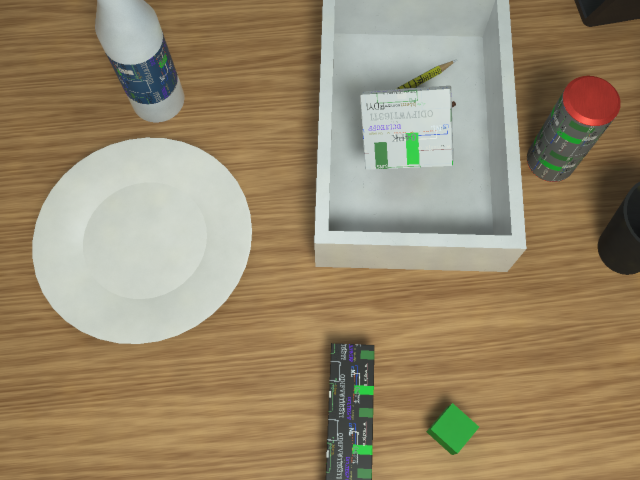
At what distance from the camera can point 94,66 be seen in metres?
0.83

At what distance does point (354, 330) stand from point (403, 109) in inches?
8.86

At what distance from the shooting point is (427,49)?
0.83 metres

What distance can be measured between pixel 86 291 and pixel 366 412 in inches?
12.19

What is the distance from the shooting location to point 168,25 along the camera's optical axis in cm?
84.4

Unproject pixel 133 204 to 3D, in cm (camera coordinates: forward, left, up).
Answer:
(76.3, 20.1, 3.8)

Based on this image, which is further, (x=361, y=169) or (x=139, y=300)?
(x=361, y=169)

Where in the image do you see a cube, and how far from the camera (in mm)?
(452, 429), 656 mm

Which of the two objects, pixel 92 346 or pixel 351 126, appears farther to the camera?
pixel 351 126

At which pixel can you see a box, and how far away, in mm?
(407, 127), 679 mm

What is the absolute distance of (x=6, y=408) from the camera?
2.283ft

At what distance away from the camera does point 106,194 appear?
2.513ft

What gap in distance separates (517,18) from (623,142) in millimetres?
194

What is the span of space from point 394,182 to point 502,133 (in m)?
0.12

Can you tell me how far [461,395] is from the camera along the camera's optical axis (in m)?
0.70

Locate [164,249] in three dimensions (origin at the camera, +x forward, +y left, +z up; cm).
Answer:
(74.6, 16.4, -1.0)

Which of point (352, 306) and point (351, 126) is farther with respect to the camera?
point (351, 126)

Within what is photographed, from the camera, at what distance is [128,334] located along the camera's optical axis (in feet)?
2.31

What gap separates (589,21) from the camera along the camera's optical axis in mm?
822
